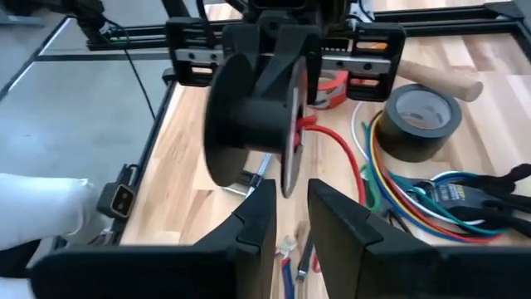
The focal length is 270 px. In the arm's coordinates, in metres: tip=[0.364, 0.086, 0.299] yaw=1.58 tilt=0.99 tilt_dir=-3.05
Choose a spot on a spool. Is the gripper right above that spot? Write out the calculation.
Spool: pixel (290, 116)
Spot straight below the gripper: (303, 296)
Gap right in the image ~ 0.002 m
Gap up in the image ~ 0.038 m
Image right, in the arm's axes = (cos(yaw), sin(yaw)) = (cos(1.58), sin(1.58)) = (-0.009, 1.000)
Image up, in the arm's axes = (-sin(yaw), cos(yaw)) = (-1.000, -0.009)
Move = gap right * image right + gap up * image up = 0.002 * (-0.009, 1.000) + 0.038 * (-1.000, -0.009) = (-0.038, 0.002) m
New position = tip + move = (0.364, 0.086) + (-0.038, 0.002) = (0.326, 0.088) m
Length of the move = sqrt((-0.038)**2 + 0.002**2) = 0.038 m
Lined up (within 0.02 m)? 0.038 >= 0.02, so no
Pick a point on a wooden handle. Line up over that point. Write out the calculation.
Wooden handle: pixel (439, 79)
Spot straight below the gripper: (303, 296)
Gap right in the image ~ 0.220 m
Gap up in the image ~ 0.259 m
Image right, in the arm's axes = (cos(yaw), sin(yaw)) = (cos(1.58), sin(1.58)) = (-0.009, 1.000)
Image up, in the arm's axes = (-sin(yaw), cos(yaw)) = (-1.000, -0.009)
Move = gap right * image right + gap up * image up = 0.220 * (-0.009, 1.000) + 0.259 * (-1.000, -0.009) = (-0.261, 0.218) m
New position = tip + move = (0.364, 0.086) + (-0.261, 0.218) = (0.103, 0.304) m
Length of the move = sqrt((-0.261)**2 + 0.218**2) = 0.340 m
Lined up before moving (within 0.02 m)? 0.340 >= 0.02, so no
